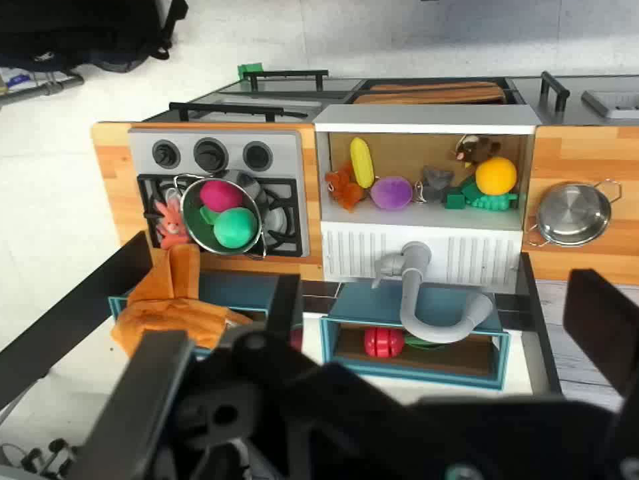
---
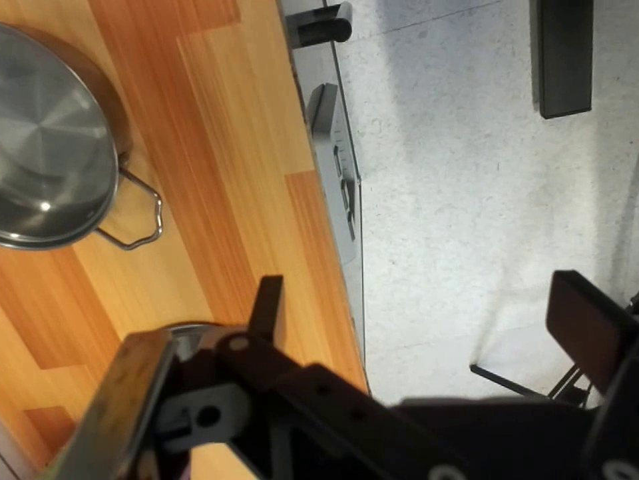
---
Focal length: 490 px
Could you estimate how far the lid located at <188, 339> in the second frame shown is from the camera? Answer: 10.9 inches or so.
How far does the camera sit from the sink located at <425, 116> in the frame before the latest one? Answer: Maybe 31.4 inches.
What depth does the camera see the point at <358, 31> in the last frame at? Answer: 31.5 inches from the camera.
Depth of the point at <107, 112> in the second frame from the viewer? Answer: It's roughly 8.6 inches from the lens.
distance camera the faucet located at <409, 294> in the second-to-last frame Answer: About 28.0 inches.
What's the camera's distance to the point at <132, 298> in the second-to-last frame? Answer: Roughly 30.3 inches from the viewpoint.
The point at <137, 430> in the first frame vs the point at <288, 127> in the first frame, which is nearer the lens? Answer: The point at <137, 430> in the first frame is closer.
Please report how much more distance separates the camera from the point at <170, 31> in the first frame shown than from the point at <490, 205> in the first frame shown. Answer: Approximately 22.5 inches.
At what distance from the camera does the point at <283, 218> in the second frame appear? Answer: 9.6 inches, roughly.
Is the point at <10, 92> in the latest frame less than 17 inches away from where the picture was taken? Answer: yes
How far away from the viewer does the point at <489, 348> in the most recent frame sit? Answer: It's roughly 42.5 inches from the lens.
